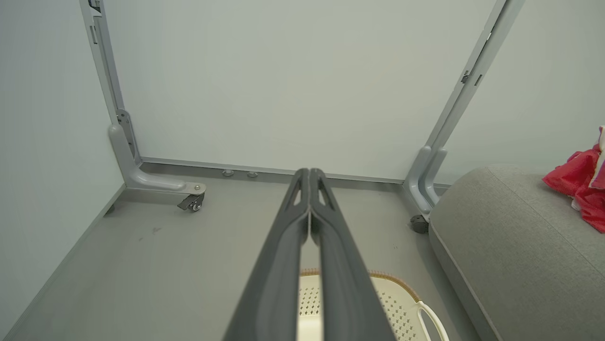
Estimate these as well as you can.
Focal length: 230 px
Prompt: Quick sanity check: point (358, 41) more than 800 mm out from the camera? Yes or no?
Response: No.

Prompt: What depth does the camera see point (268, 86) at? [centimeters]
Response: 63.9 cm.

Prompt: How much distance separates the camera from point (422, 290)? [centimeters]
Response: 60.3 cm.

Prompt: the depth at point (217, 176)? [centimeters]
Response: 83.4 cm.

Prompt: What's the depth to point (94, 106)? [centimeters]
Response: 47.0 cm.

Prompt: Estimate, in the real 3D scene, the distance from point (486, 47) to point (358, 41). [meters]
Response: 0.379 m.

